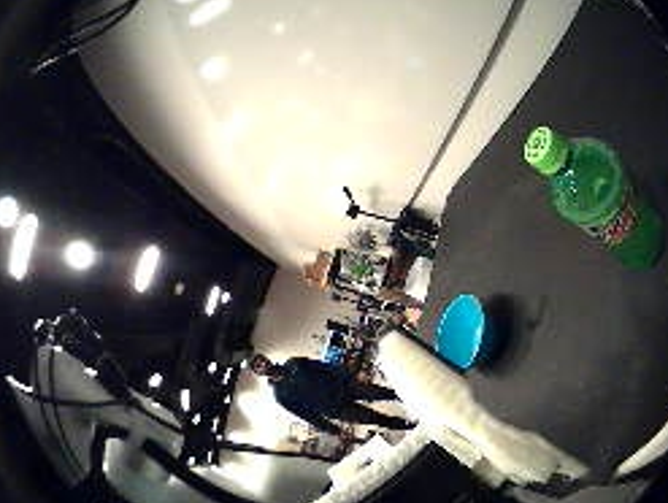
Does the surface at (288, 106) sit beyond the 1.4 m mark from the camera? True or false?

false

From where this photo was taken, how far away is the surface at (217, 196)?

2.53 m

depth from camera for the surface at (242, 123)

1.06 m

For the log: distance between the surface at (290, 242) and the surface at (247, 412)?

6.15 m

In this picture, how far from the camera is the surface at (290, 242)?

3.46 m

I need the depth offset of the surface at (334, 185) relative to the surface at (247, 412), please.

-4.14 m

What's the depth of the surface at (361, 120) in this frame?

0.79 m

